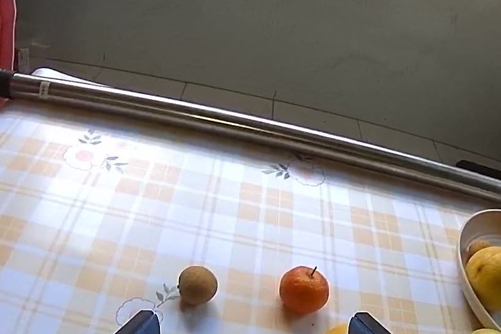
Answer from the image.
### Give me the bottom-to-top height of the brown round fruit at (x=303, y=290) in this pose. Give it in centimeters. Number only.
2.8

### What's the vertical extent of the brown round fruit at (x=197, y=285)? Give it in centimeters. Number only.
2.3

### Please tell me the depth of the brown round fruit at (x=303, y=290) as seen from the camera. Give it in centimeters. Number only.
31.7

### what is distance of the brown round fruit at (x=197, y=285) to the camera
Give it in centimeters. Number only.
30.6

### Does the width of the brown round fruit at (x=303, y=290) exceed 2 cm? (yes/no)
Yes

